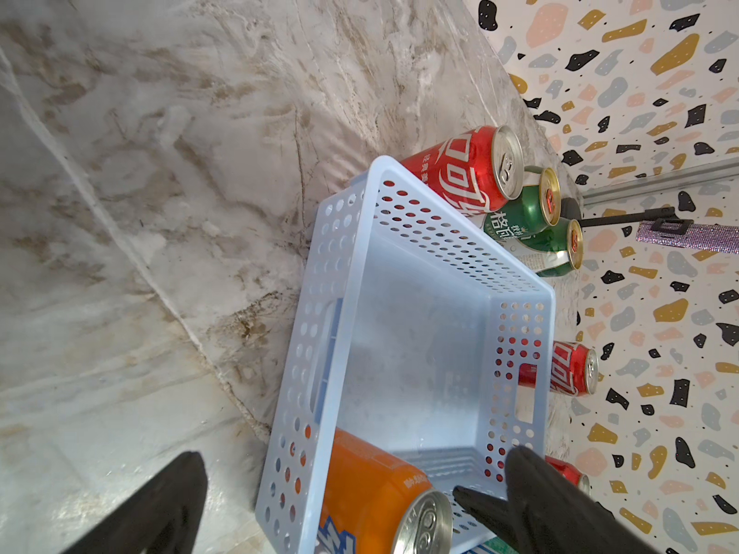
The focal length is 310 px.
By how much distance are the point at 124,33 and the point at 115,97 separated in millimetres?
36

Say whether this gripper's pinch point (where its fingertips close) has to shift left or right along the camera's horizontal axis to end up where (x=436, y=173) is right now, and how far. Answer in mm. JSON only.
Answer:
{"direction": "right", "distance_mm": 59}

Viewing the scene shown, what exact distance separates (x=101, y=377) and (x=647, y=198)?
102.4cm

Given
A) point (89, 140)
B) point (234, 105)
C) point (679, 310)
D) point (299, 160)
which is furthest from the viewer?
point (679, 310)

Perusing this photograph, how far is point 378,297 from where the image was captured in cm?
30.6

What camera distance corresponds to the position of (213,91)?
20.9cm

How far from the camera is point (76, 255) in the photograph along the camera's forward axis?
157 mm

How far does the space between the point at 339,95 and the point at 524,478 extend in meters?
0.292

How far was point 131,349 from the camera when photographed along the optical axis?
171mm

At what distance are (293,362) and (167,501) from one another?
149 millimetres

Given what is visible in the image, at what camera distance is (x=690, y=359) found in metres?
0.668

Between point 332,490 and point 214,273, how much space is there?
0.150m

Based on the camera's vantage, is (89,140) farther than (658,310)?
No

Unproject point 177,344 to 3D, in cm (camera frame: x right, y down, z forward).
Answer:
(-12.1, 4.0, 18.7)

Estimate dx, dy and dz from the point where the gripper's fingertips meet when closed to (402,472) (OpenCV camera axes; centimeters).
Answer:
(2.4, 5.3, 8.6)

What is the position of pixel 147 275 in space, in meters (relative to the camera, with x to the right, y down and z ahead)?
(-0.133, 0.000, 0.178)

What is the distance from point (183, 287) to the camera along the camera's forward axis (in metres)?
0.191

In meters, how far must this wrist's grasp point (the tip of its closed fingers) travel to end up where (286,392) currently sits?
0.140

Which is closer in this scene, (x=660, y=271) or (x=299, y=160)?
(x=299, y=160)

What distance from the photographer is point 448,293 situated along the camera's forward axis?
386 millimetres

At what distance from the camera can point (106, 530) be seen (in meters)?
0.060

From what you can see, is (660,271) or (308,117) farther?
(660,271)

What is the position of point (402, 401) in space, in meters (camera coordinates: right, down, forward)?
(0.033, 0.123, 0.323)

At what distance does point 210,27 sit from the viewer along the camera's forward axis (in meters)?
0.210

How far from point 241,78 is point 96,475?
0.249 meters

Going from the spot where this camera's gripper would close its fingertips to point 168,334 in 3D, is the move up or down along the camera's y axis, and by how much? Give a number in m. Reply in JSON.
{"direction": "up", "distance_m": 0.020}

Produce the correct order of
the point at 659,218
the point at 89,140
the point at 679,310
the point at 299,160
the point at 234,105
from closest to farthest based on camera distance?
the point at 89,140 → the point at 234,105 → the point at 299,160 → the point at 659,218 → the point at 679,310
